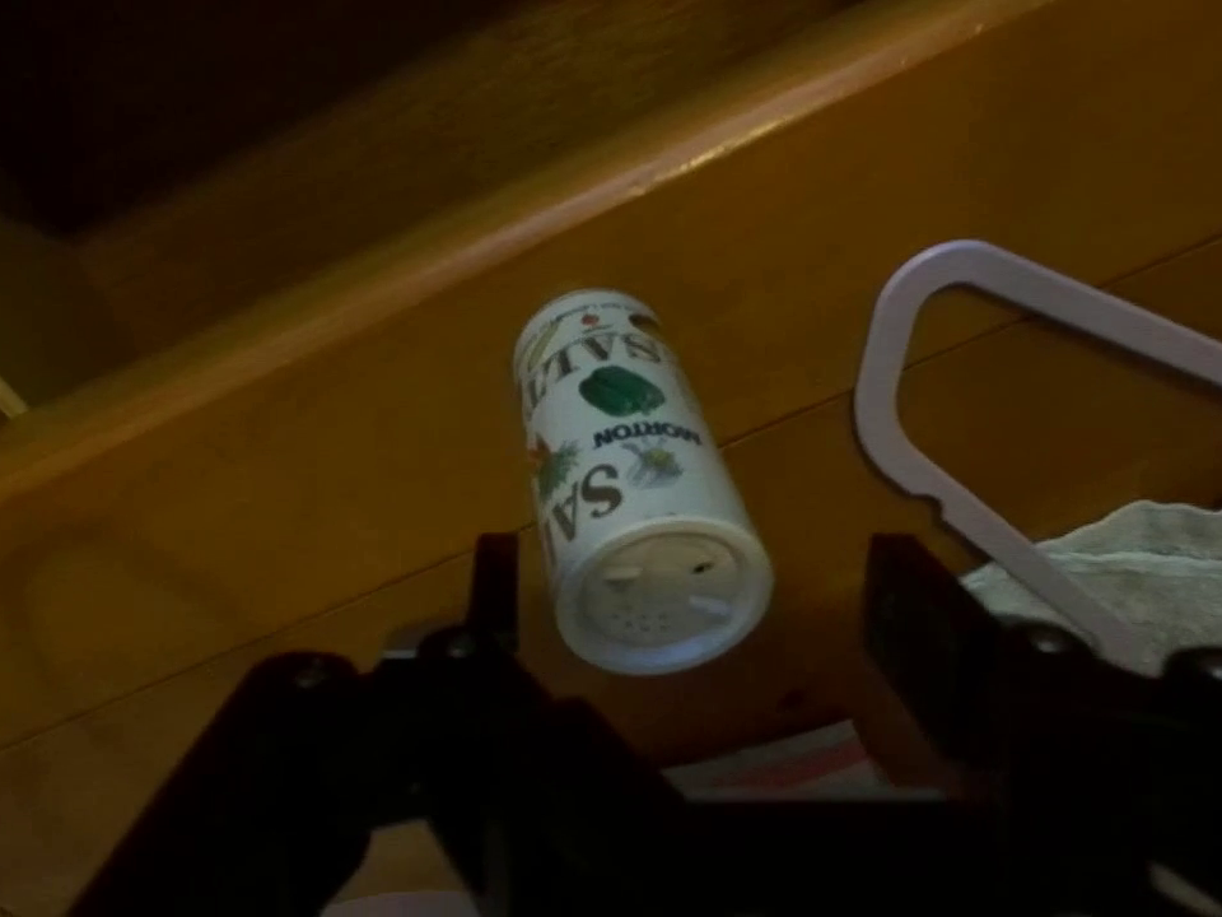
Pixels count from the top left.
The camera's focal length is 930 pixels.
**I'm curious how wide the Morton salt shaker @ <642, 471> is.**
3.7 cm

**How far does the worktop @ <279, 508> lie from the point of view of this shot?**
26.5 cm

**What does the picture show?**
A Morton salt shaker lies on a wooden surface between dark gripper jaws, with a pale angular loop-shaped object and some cloth nearby.

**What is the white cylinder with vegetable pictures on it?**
It is a Morton salt shaker.

